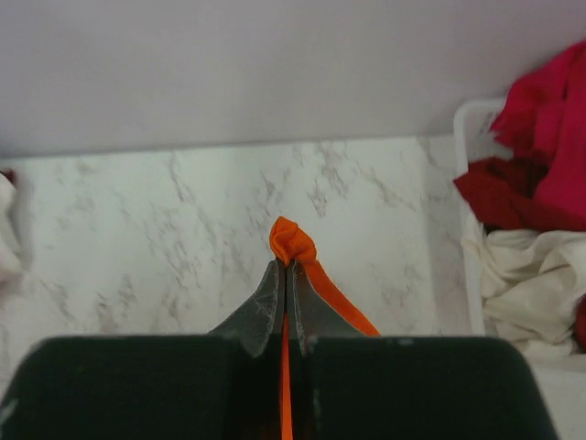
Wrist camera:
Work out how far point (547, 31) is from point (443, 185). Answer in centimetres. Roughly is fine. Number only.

23

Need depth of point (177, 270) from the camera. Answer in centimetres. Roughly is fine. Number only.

55

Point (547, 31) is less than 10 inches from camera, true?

No.

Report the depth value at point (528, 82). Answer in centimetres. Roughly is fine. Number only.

46

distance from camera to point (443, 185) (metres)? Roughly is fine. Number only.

0.56

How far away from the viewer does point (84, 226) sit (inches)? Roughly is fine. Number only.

23

